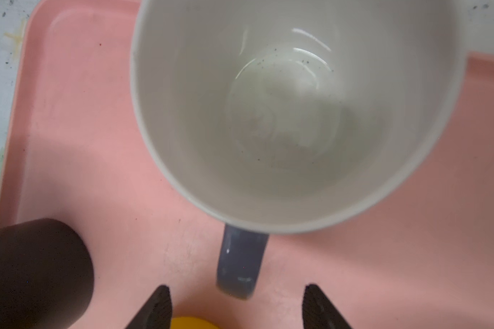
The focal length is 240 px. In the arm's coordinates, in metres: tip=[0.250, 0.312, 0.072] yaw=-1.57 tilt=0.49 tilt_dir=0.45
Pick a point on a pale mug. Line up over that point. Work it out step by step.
Pale mug: pixel (299, 57)
Spot straight below the gripper: (260, 240)
Error right in the image ~ 0.023 m
Error up in the image ~ 0.102 m
Image right, in the arm's axes = (cos(yaw), sin(yaw)) = (cos(-1.57), sin(-1.57)) = (0.001, -1.000)
Image up, in the arm's axes = (-sin(yaw), cos(yaw)) = (1.000, 0.001)
Move = error right * image right + error up * image up = 0.023 * (0.001, -1.000) + 0.102 * (1.000, 0.001) = (0.102, -0.023) m
New position = tip + move = (0.250, 0.312) + (0.102, -0.023) = (0.352, 0.289) m
Distance to move = sqrt(0.102**2 + (-0.023)**2) = 0.105 m
Lined up before moving (within 0.02 m)? 0.105 >= 0.02, so no
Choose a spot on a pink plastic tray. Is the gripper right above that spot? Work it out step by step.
Pink plastic tray: pixel (452, 275)
Spot straight below the gripper: (260, 240)
Error right in the image ~ 0.107 m
Error up in the image ~ -0.011 m
Image right, in the arm's axes = (cos(yaw), sin(yaw)) = (cos(-1.57), sin(-1.57)) = (0.001, -1.000)
Image up, in the arm's axes = (-sin(yaw), cos(yaw)) = (1.000, 0.001)
Move = error right * image right + error up * image up = 0.107 * (0.001, -1.000) + (-0.011) * (1.000, 0.001) = (-0.011, -0.107) m
New position = tip + move = (0.250, 0.312) + (-0.011, -0.107) = (0.239, 0.205) m
Distance to move = sqrt((-0.011)**2 + (-0.107)**2) = 0.108 m
Lined up (within 0.02 m)? 0.108 >= 0.02, so no
